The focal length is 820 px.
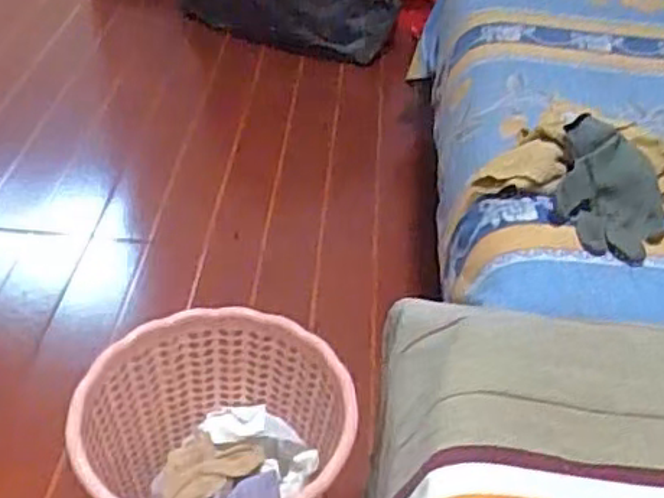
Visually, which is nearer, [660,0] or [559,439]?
[559,439]

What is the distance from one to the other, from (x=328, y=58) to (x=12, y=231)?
706 mm

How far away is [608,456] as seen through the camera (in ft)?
2.064

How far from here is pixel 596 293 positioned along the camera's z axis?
2.637 ft

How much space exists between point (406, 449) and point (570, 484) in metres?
0.126

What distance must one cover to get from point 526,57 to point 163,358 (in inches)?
25.12

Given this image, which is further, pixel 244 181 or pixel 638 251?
pixel 244 181

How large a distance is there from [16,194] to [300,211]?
563mm

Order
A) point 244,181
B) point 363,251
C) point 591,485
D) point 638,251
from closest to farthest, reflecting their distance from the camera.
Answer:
point 591,485 → point 638,251 → point 363,251 → point 244,181

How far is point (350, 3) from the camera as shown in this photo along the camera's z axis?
163.2 cm

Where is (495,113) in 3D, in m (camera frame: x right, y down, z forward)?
(0.217, -0.179, 1.062)

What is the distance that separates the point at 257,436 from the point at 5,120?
1269 mm

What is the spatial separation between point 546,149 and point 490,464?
0.410 metres

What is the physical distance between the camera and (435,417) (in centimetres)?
64.0

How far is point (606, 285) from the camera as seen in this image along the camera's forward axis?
803mm

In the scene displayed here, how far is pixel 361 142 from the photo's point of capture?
5.560 ft

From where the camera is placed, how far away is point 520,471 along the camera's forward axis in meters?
0.603

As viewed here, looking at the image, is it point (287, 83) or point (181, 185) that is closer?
point (287, 83)

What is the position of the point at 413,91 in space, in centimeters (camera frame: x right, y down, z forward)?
(16.2, -31.3, 160.5)

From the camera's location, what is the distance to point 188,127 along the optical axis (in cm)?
198.2

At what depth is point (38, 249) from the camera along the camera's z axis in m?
1.413

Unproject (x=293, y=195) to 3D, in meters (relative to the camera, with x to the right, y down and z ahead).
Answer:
(-0.081, -0.114, 1.744)

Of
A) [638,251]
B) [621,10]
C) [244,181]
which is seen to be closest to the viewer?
[638,251]
